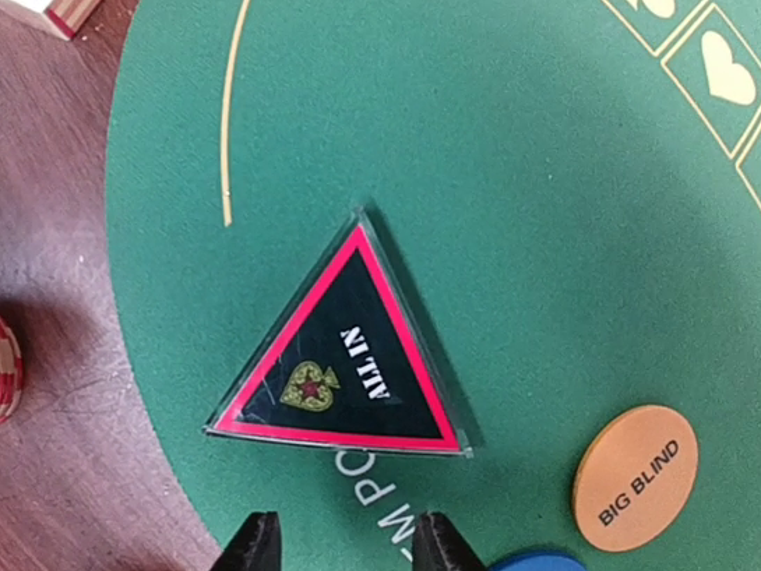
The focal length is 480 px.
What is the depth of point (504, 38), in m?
0.123
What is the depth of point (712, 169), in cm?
12.3
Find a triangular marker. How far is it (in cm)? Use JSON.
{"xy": [340, 377], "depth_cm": 11.0}
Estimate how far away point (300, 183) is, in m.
0.122
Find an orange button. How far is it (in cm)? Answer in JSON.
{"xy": [634, 482], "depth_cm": 11.8}
